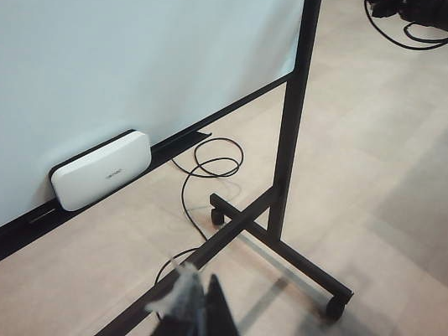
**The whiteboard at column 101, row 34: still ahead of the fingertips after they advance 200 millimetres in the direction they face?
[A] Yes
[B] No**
[A]

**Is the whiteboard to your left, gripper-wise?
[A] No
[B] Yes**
[B]

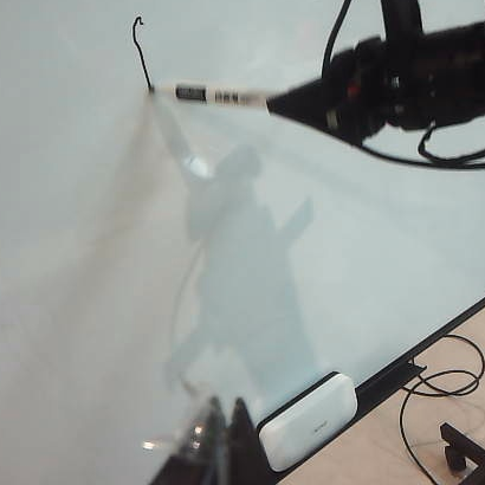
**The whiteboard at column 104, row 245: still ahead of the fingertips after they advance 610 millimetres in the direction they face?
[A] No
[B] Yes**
[A]

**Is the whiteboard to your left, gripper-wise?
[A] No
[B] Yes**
[B]

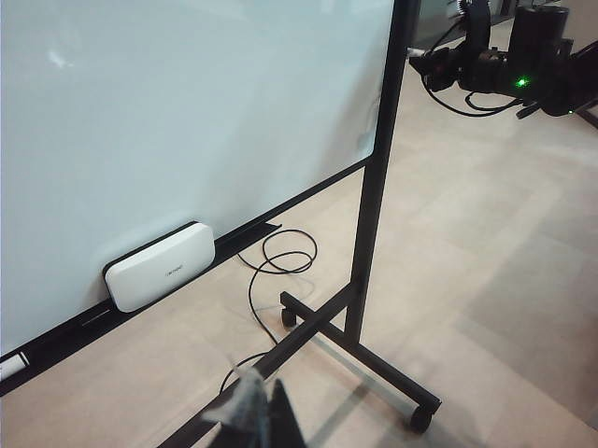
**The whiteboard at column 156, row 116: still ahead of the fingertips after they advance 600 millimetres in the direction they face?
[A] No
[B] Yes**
[A]

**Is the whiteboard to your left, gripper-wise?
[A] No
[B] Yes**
[B]

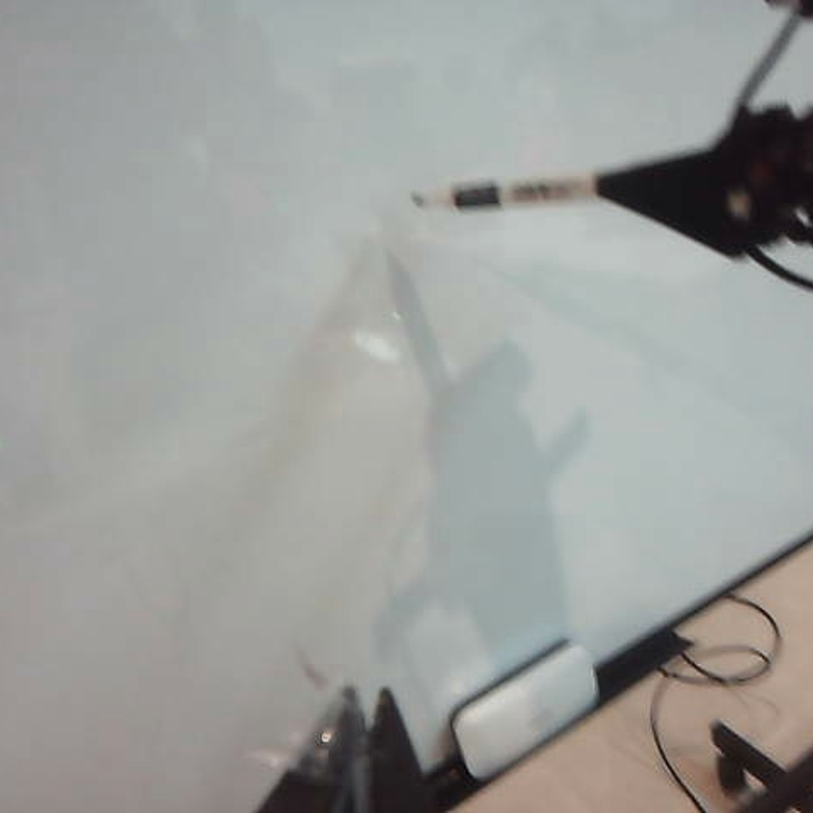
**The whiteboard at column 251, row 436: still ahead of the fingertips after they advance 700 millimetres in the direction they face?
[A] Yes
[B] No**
[B]

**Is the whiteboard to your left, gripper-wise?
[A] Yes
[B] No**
[A]

